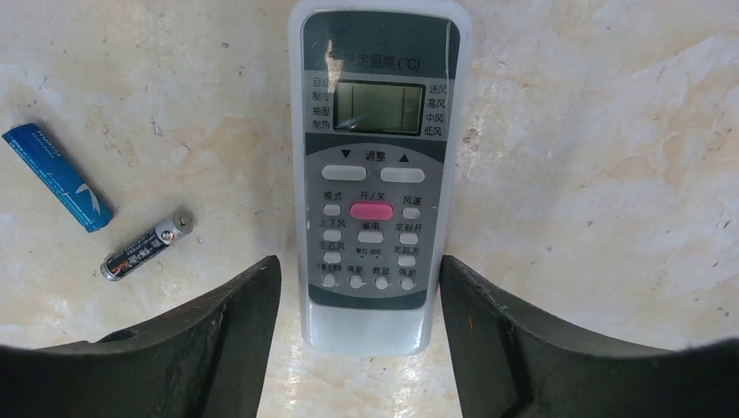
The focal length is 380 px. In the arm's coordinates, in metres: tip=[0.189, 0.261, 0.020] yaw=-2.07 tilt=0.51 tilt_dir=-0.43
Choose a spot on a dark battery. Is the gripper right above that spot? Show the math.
Dark battery: pixel (172, 228)
Where the gripper would land: (359, 263)
Gap right in the picture ≈ -0.072 m
Gap up in the picture ≈ 0.014 m
Picture right, in the arm's axes = (cos(yaw), sin(yaw)) = (cos(-2.07), sin(-2.07)) = (-0.479, -0.878)
Picture up, in the arm's axes = (-sin(yaw), cos(yaw)) = (0.878, -0.479)
Move = gap right * picture right + gap up * picture up = -0.072 * (-0.479, -0.878) + 0.014 * (0.878, -0.479) = (0.047, 0.057) m
Goal = tip + move = (0.189, 0.261) + (0.047, 0.057) = (0.236, 0.318) m
Distance to move = sqrt(0.047^2 + 0.057^2) = 0.074 m
Lined up (within 0.02 m)? 0.074 >= 0.02, so no
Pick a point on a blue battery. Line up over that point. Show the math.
Blue battery: pixel (26, 139)
Where the gripper would land: (359, 263)
Gap right in the picture ≈ -0.115 m
Gap up in the picture ≈ 0.049 m
Picture right, in the arm's axes = (cos(yaw), sin(yaw)) = (cos(-2.07), sin(-2.07)) = (-0.479, -0.878)
Picture up, in the arm's axes = (-sin(yaw), cos(yaw)) = (0.878, -0.479)
Move = gap right * picture right + gap up * picture up = -0.115 * (-0.479, -0.878) + 0.049 * (0.878, -0.479) = (0.098, 0.077) m
Goal = tip + move = (0.189, 0.261) + (0.098, 0.077) = (0.287, 0.338) m
Distance to move = sqrt(0.098^2 + 0.077^2) = 0.125 m
Lined up before the move (within 0.02 m)? 0.125 >= 0.02, so no
